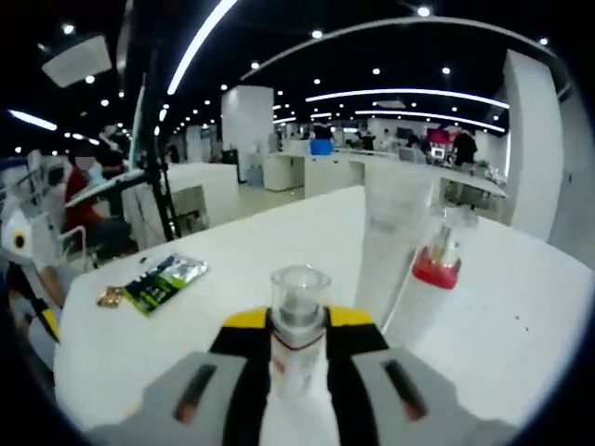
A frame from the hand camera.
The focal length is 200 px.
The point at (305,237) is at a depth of 43 centimetres.
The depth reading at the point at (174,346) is 16 centimetres.
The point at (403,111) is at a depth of 444 centimetres.
